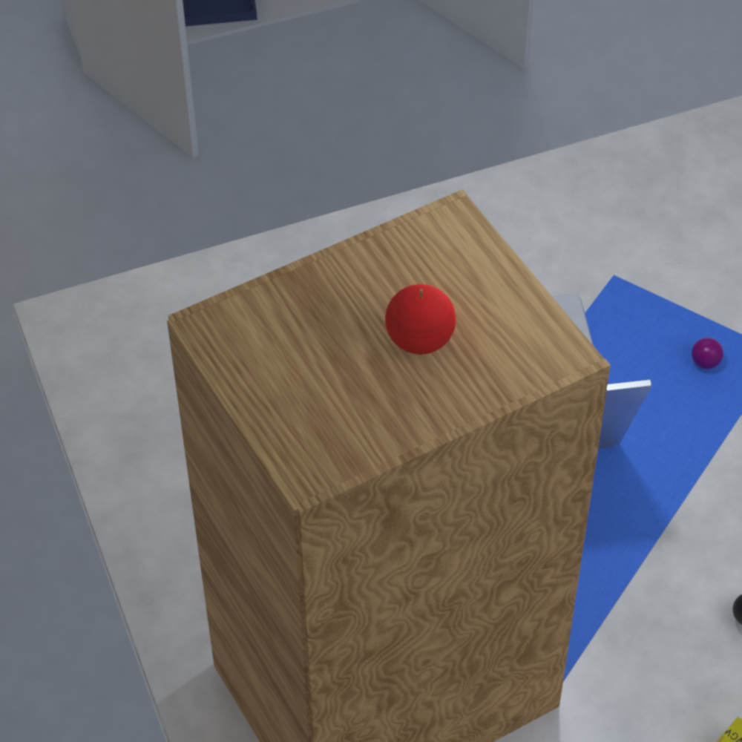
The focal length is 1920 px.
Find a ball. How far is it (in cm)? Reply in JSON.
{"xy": [707, 353], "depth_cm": 240.4}
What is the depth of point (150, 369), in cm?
243.8
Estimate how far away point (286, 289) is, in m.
1.72
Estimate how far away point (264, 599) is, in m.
1.80
